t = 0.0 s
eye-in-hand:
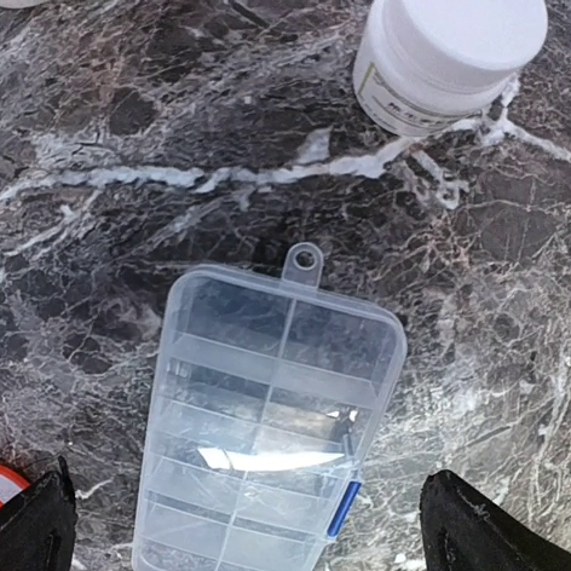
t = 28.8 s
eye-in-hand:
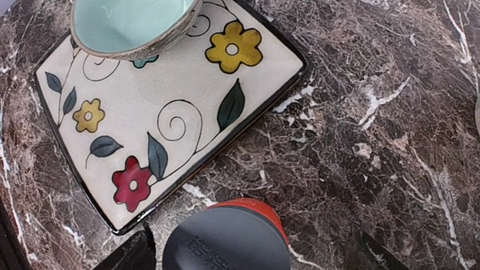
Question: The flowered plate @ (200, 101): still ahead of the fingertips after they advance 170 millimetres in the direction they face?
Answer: no

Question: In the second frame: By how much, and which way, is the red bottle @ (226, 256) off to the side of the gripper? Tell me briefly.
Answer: For the red bottle @ (226, 256): 9 millimetres left.

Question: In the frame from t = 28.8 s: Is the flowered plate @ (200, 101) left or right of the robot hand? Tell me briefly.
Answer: Should be left.

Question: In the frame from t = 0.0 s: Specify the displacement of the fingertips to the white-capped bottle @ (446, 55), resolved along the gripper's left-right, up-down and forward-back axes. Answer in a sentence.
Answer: I'd say 32 millimetres right, 98 millimetres up and 4 millimetres forward.

